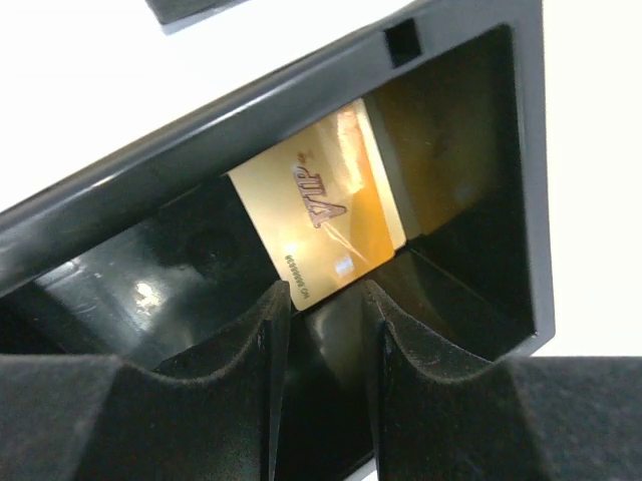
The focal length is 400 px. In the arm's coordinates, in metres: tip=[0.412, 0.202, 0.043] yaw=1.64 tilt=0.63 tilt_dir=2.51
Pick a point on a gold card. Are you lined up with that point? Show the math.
Gold card: at (319, 212)
Going straight down, the gripper lands at: (298, 259)
Offset right in the image ≈ 0.010 m
Offset up in the image ≈ 0.020 m
Image right, in the arm's axes = (cos(yaw), sin(yaw)) = (cos(1.64), sin(1.64)) = (-0.069, 0.998)
Image up, in the arm's axes = (-sin(yaw), cos(yaw)) = (-0.998, -0.069)
Move = offset right · image right + offset up · image up = 0.010 · (-0.069, 0.998) + 0.020 · (-0.998, -0.069) = (-0.021, 0.009) m
New position = tip + move = (0.412, 0.202) + (-0.021, 0.009) = (0.391, 0.211) m
Length of the move = √((-0.021)² + 0.009²) = 0.023 m
Lined up (within 0.02 m)? 0.023 ≥ 0.02, so no
